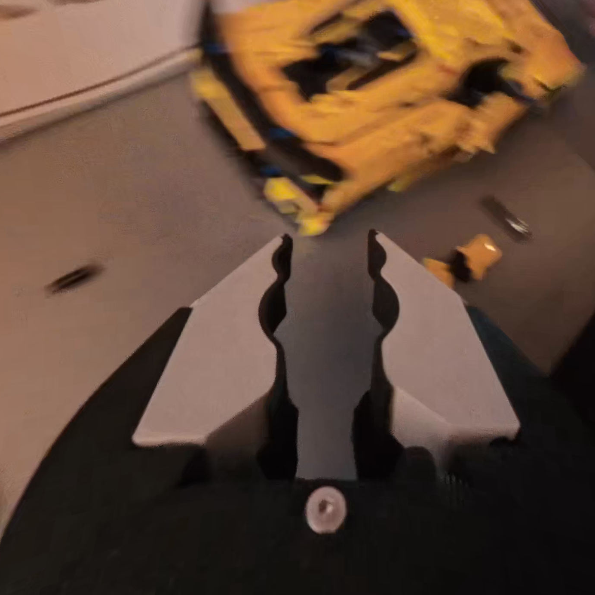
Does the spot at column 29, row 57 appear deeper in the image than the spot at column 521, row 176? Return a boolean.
false

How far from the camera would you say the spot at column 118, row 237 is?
180 millimeters

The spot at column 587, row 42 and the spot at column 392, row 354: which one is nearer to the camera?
the spot at column 392, row 354

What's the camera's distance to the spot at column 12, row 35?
189 millimeters

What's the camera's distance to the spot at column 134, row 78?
195 millimeters

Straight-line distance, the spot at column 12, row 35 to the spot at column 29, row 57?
16 millimeters

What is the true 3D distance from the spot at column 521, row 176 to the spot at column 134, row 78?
260 millimeters

